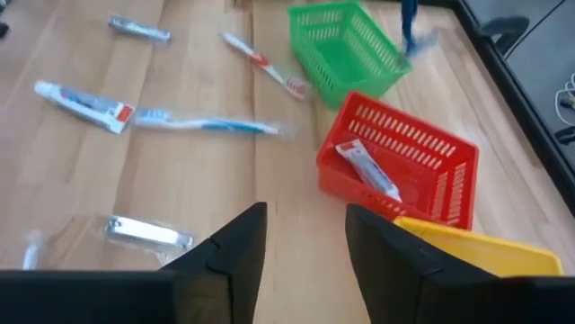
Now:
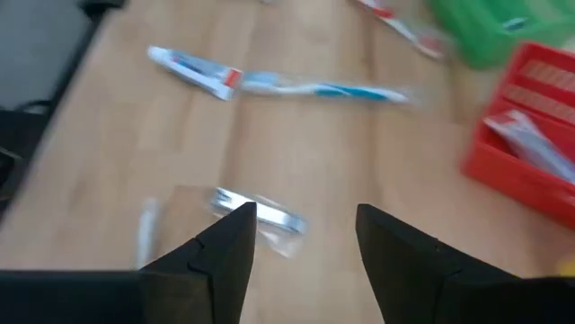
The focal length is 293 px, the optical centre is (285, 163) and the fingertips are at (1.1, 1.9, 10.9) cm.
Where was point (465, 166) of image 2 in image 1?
[320, 183]
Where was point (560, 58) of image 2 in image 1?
[373, 104]
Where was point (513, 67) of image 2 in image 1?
[344, 110]
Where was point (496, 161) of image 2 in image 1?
[334, 178]
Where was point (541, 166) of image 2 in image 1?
[370, 181]
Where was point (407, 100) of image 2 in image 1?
[279, 133]
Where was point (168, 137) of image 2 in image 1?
[57, 171]
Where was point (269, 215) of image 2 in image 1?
[162, 236]
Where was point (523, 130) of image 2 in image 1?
[358, 154]
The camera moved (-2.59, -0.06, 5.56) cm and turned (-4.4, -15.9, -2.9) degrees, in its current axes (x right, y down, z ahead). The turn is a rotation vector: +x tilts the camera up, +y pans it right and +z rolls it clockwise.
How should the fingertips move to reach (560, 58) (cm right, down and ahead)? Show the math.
Match in image 1: (373, 104)
Lens distortion: small
Corrected for the turn = (373, 104) rotated by (4.4, 15.9, 2.9) degrees = (480, 78)
Shift in x = 480 − 560 = -80 px
Pixels from centre = 480 − 285 = 195 px
Depth = (focal length × move right − pixels from centre × move ahead) ÷ shift = (293 × (-2.59) − 195 × 5.56) ÷ (-80) = (-758.87 − 1084.2) ÷ (-80) = -1843.07 ÷ (-80) = 23.0 cm
Right of the camera ≈ 21.8 cm
Down from the camera ≈ -8.3 cm
Offset = (right, down, depth) − fingertips = (21.8, -8.3, 23.0) − (1.1, 1.9, 10.9) = (20.7, -10.2, 12.1) cm
Is that point where the fingertips would close? no
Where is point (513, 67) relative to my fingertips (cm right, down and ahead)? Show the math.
Match in image 1: (344, 110)
Lens distortion: small
Corrected for the turn = (344, 110) rotated by (4.4, 15.9, 2.9) degrees = (442, 85)
Shift in x = 442 − 513 = -71 px
Pixels from centre = 442 − 285 = 157 px
Depth = (focal length × move right − pixels from centre × move ahead) ÷ shift = (293 × (-2.59) − 157 × 5.56) ÷ (-71) = (-758.87 − 872.92) ÷ (-71) = -1631.79 ÷ (-71) = 23.0 cm
Right of the camera ≈ 18.1 cm
Down from the camera ≈ -7.6 cm
Offset = (right, down, depth) − fingertips = (18.1, -7.6, 23.0) − (1.1, 1.9, 10.9) = (17.0, -9.5, 12.1) cm
Is that point where the fingertips would close? no
